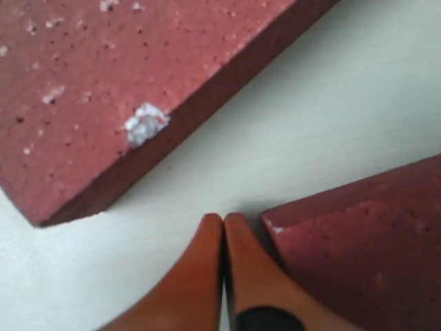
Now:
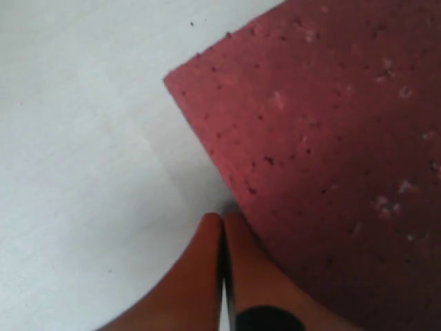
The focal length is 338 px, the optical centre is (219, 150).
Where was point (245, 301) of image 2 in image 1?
on the gripper
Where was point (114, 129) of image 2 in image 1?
out of view
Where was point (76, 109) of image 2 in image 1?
out of view
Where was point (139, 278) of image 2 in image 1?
out of view
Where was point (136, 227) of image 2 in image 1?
out of view
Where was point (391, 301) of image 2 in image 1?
out of view
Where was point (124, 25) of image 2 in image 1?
out of view
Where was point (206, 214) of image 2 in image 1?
on the gripper
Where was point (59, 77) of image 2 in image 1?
out of view
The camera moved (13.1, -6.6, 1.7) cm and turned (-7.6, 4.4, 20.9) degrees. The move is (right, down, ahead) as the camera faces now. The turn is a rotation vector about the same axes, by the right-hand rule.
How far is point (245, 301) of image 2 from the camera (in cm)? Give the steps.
Same point in image 1: it moves with the camera, so can't triangulate
Depth: about 6.7 cm
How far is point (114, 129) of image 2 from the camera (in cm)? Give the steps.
Same point in image 1: out of view, so can't triangulate
Depth: about 12.9 cm
